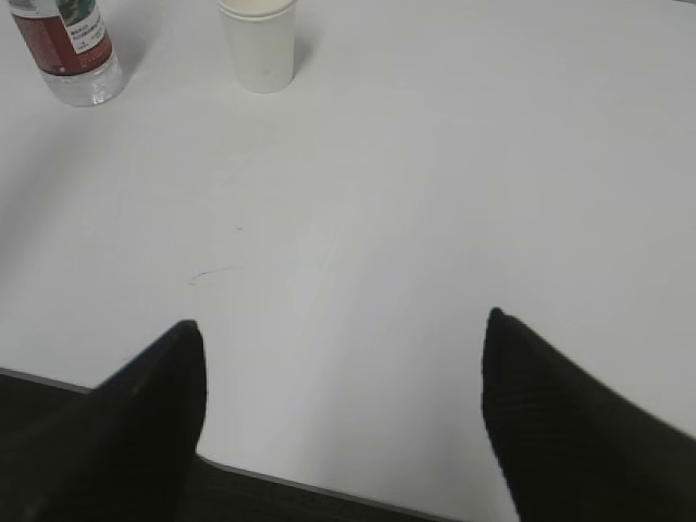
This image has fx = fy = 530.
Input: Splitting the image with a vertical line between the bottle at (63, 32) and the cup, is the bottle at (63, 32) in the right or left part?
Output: left
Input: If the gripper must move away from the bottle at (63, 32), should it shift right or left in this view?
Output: right
